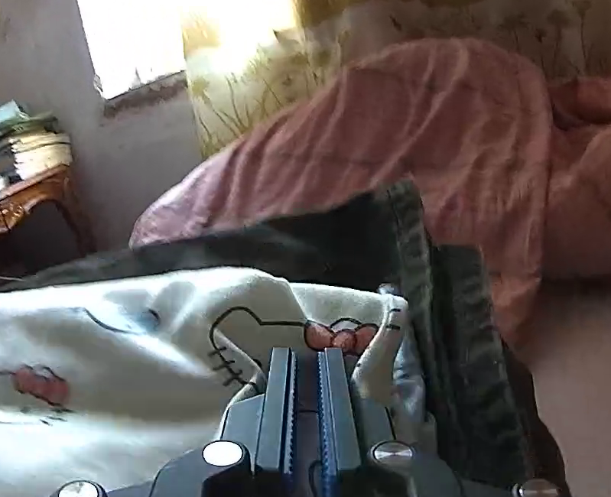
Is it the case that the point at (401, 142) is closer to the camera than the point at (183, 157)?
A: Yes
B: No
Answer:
A
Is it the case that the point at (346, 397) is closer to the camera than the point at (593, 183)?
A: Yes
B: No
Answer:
A
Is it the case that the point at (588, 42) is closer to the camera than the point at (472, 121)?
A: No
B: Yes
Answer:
A
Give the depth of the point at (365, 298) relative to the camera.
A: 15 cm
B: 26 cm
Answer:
A
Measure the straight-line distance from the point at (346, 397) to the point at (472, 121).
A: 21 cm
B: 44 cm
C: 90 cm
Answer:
B
